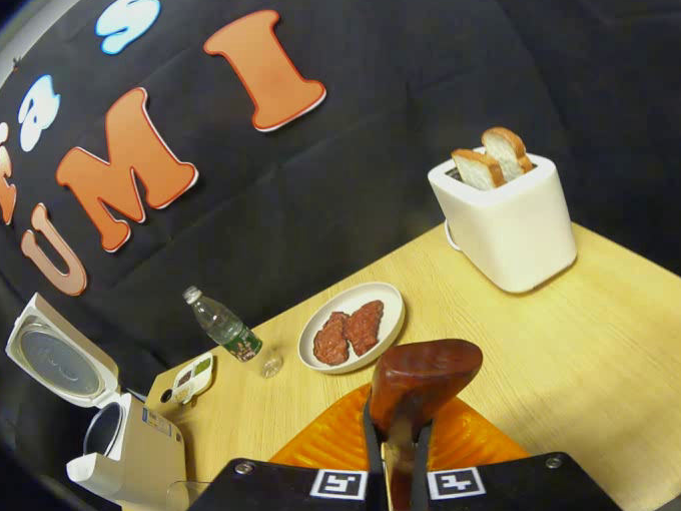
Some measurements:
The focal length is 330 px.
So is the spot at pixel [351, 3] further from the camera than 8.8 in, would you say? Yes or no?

yes

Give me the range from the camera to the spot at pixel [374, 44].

50.3 cm

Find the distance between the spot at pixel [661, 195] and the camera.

38.3 cm

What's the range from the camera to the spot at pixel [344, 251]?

71.7 cm

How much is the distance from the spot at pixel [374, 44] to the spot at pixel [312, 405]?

72.5 cm

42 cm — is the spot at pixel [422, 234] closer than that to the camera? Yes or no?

no

